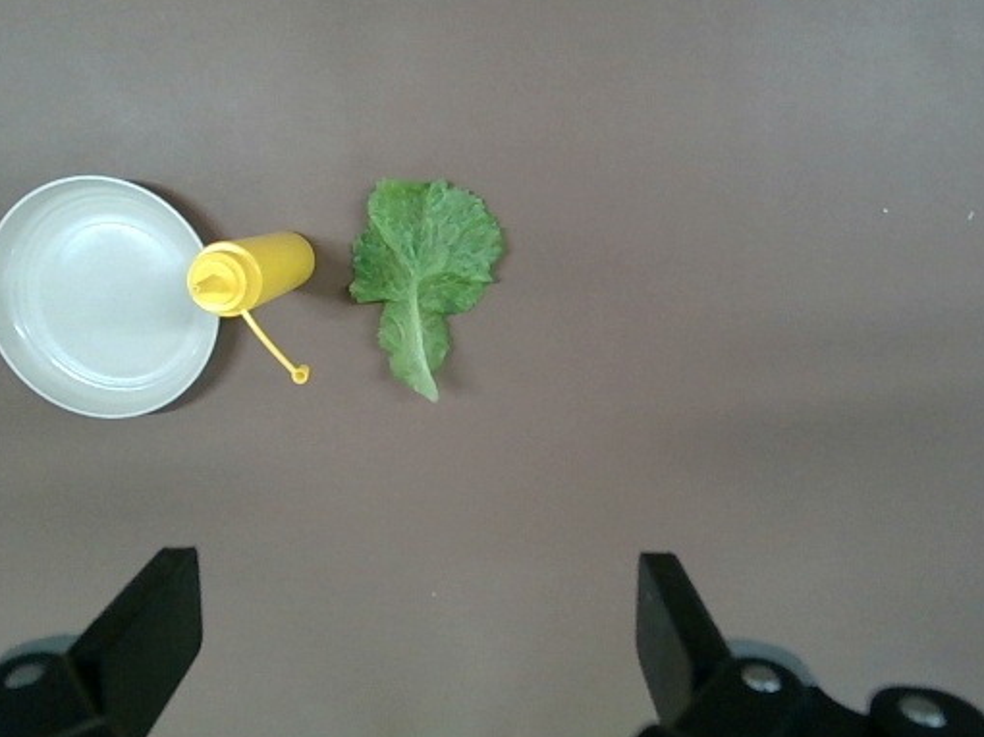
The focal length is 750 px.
Is the closest approach of the TCP's axis to the leaf @ x=429, y=245 within 3.5 centimeters? True or false?
=> false
After a 20 centimeters push forward along its pointing axis, is the end effector still shy of the leaf @ x=429, y=245? True or false?
=> true
The yellow squeeze bottle within 60 centimeters of the fingers' ends? True or false?
=> true
